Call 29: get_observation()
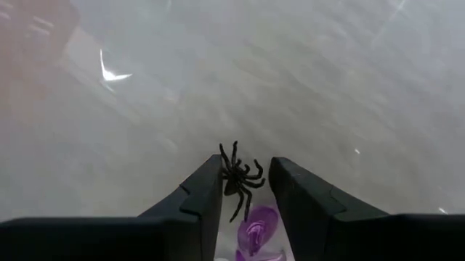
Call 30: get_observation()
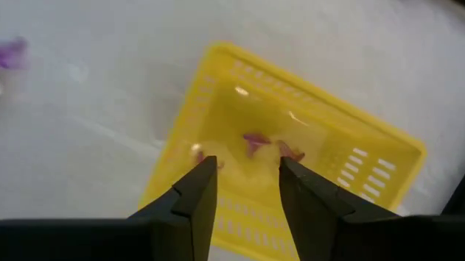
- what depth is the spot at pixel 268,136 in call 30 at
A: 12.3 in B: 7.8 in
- B
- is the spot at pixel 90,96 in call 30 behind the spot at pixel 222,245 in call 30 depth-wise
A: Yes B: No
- A
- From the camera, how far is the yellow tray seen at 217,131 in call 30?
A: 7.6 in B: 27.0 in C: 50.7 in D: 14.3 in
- A
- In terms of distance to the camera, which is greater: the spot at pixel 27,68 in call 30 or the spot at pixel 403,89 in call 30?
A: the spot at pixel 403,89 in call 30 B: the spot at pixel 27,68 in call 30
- A
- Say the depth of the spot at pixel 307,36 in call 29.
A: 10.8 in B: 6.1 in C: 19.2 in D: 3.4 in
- D
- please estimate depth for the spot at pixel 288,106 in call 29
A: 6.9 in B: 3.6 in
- B
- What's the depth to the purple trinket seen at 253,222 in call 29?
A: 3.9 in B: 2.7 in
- A
